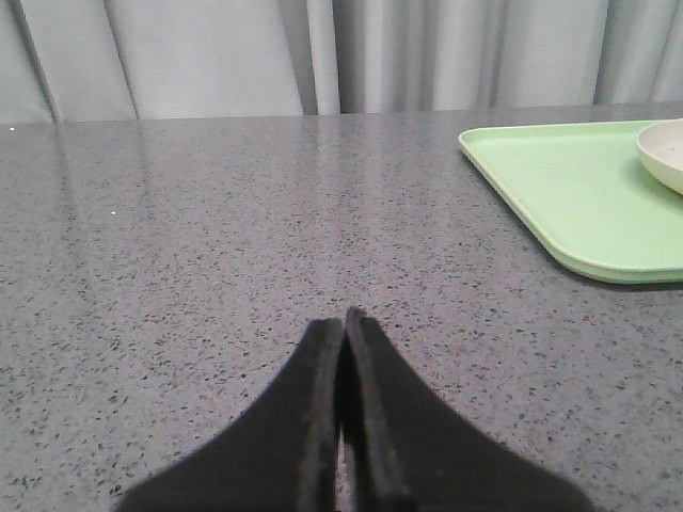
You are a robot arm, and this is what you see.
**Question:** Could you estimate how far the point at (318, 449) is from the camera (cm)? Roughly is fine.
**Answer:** 7 centimeters

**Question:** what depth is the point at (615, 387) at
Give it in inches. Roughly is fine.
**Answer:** 8 inches

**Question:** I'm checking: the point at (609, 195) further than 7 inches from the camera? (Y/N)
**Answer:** Y

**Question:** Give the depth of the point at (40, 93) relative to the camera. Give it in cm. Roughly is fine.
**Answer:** 60 centimeters

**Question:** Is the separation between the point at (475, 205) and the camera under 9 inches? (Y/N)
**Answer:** N

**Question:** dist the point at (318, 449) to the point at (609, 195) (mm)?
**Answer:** 364 millimeters

